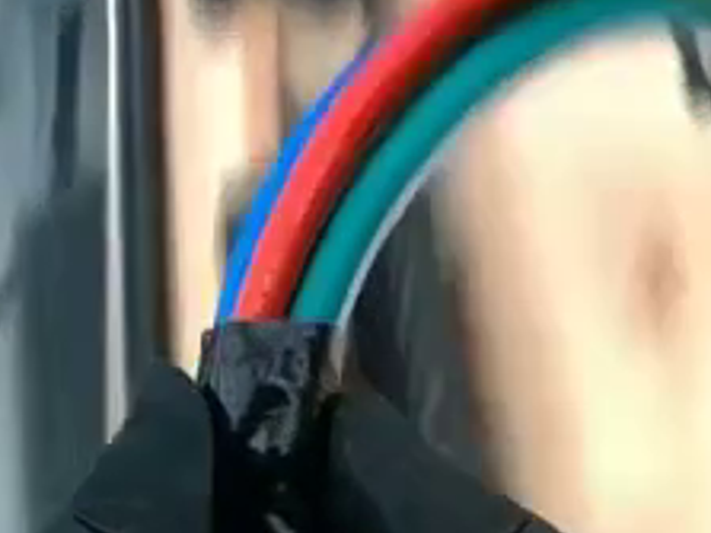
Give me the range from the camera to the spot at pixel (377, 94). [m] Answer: 0.101
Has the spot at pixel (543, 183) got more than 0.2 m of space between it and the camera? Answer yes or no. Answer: Yes.
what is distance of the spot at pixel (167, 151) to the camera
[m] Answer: 0.551
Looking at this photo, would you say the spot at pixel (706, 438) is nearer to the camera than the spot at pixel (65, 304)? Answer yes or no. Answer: Yes.
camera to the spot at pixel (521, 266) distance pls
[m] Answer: 0.417
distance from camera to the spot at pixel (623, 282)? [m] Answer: 0.394
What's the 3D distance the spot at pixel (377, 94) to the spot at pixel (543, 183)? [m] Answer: 0.331
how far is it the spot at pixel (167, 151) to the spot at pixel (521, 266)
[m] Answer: 0.221
